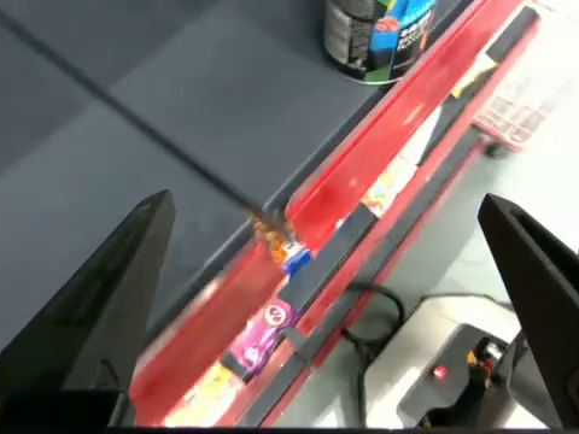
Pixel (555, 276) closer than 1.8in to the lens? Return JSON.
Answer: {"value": false}
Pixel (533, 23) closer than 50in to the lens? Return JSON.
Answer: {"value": true}
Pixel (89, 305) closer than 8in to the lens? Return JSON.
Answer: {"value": true}
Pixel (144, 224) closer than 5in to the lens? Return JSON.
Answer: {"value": true}
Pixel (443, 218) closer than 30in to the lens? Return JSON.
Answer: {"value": false}
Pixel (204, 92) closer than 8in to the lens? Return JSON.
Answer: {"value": false}
